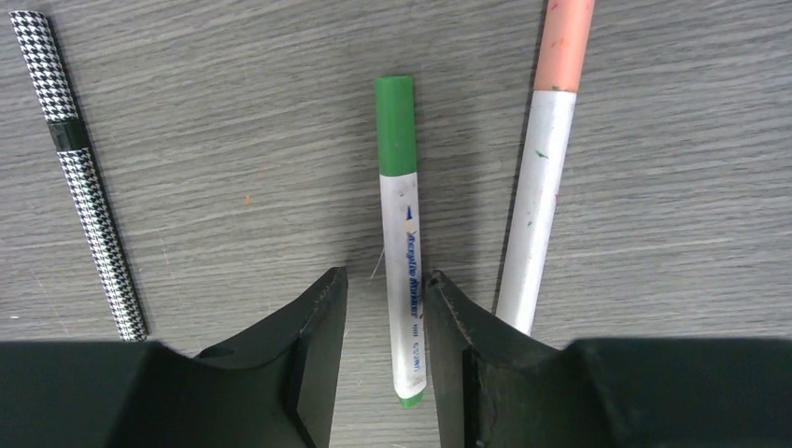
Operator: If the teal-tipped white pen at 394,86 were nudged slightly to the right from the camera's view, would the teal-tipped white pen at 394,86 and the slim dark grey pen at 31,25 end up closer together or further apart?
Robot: further apart
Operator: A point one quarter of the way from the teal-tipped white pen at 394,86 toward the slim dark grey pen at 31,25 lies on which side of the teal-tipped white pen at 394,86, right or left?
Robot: left
